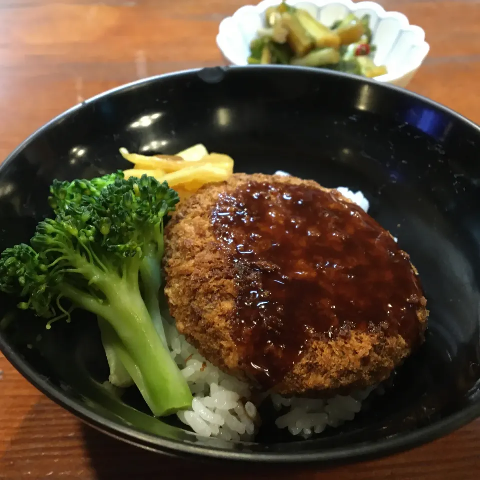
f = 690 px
the fried cutlet depth from viewpoint: 22.3 cm
measured depth of the broccoli stem at (135, 336): 22.6 cm
width (the broccoli stem at (135, 336)): 1.4 cm
3D dist the broccoli stem at (135, 336) to the fried cutlet at (290, 286): 5.3 cm
